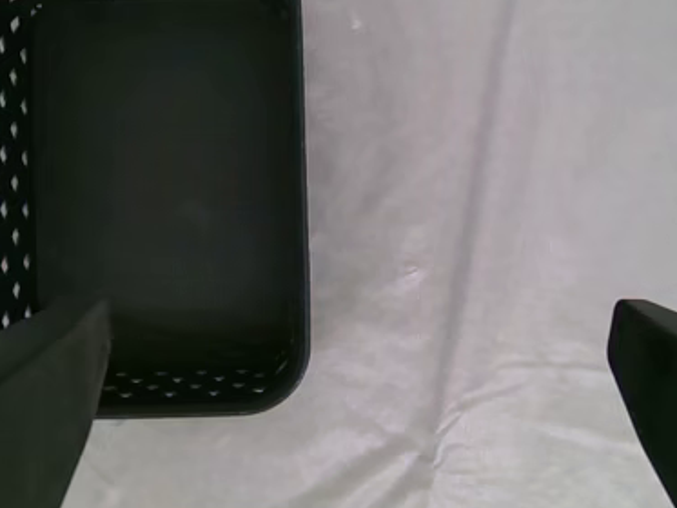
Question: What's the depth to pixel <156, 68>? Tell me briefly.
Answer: 32.9 centimetres or so.

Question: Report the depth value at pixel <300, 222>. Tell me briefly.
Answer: Looks like 28.5 centimetres.

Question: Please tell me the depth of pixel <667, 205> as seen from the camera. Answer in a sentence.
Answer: It's about 34.4 centimetres away.

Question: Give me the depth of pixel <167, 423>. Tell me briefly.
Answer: Roughly 34.0 centimetres from the viewpoint.

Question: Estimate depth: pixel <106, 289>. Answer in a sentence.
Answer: The depth is 33.5 centimetres.

